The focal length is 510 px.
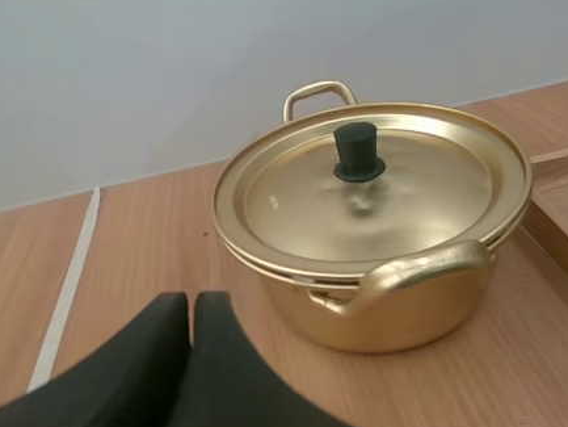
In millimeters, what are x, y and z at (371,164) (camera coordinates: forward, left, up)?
(275, -46, 26)

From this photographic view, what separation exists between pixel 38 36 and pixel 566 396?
1.441 feet

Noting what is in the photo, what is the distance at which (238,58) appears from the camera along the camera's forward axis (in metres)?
0.445

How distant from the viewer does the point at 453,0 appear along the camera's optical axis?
44.3 centimetres

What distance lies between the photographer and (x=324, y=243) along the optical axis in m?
0.249

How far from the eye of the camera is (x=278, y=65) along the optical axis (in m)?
0.453

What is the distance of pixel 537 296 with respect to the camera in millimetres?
290

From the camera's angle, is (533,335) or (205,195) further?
(205,195)

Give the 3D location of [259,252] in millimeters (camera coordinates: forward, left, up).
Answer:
(250, 12, -19)

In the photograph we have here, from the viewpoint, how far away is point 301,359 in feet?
0.926

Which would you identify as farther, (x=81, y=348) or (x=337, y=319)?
(x=81, y=348)

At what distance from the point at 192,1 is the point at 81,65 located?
110 mm

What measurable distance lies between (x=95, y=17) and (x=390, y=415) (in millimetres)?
367

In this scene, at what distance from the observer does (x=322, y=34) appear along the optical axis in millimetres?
443

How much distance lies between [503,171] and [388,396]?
12.6 centimetres

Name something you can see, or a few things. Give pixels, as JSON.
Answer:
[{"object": "pot", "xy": [390, 297]}]

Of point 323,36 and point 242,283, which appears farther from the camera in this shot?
point 323,36

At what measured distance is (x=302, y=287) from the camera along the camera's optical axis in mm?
234
